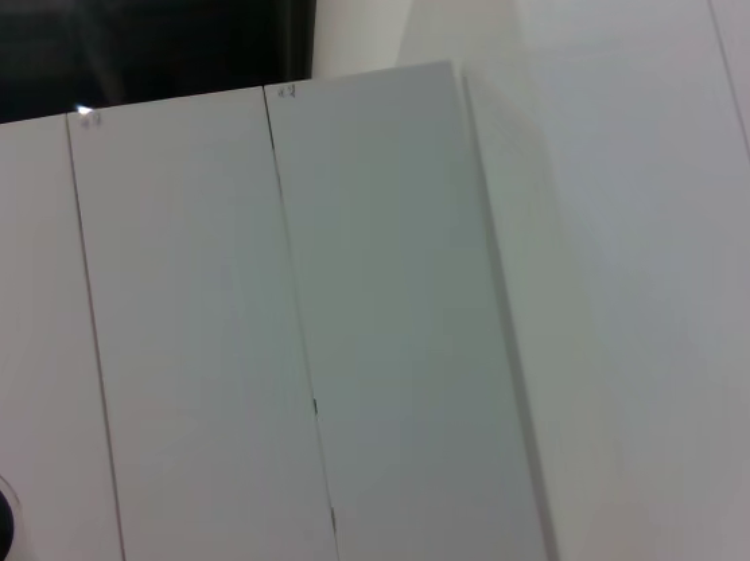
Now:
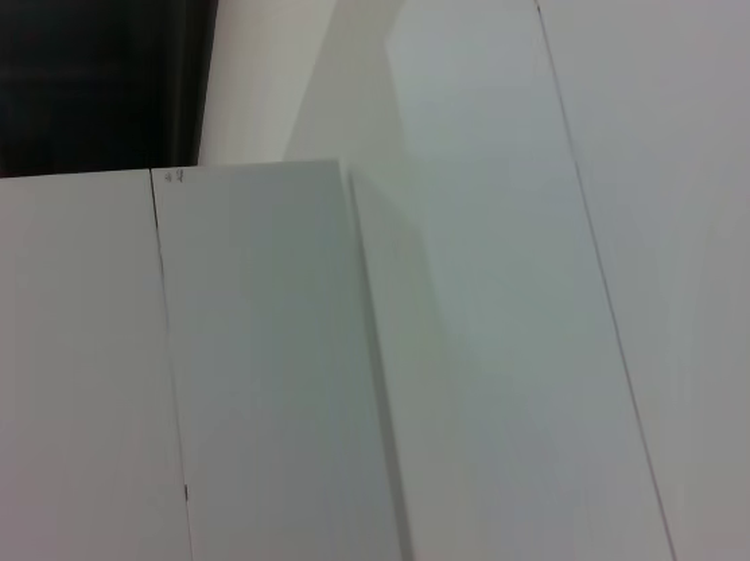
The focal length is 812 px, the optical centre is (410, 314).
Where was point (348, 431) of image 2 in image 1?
[471, 344]
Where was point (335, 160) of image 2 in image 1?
[449, 61]
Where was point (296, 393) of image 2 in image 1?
[418, 308]
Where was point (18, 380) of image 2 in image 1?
[153, 301]
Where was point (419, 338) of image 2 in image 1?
[542, 247]
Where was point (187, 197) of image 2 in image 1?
[300, 112]
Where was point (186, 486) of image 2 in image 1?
[315, 400]
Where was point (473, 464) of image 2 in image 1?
[603, 378]
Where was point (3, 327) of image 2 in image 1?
[136, 251]
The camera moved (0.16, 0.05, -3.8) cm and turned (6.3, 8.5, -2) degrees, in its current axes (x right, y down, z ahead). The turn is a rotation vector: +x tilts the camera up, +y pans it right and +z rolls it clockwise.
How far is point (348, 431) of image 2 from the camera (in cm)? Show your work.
Match in image 1: (471, 344)
Lens distortion: small
With the camera's turn undone = (471, 344) rotated by (-6.3, -8.5, 2) degrees = (348, 434)
Shift in y = 434 - 431 = 3 px, too small to triangulate
Depth ~ 138.8 cm
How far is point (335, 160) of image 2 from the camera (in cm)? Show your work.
Match in image 1: (449, 61)
Lens distortion: small
With the camera's turn undone = (449, 61) rotated by (-6.3, -8.5, 2) degrees = (336, 155)
Shift in y = 155 - 160 = -5 px, too small to triangulate
Depth ~ 151.9 cm
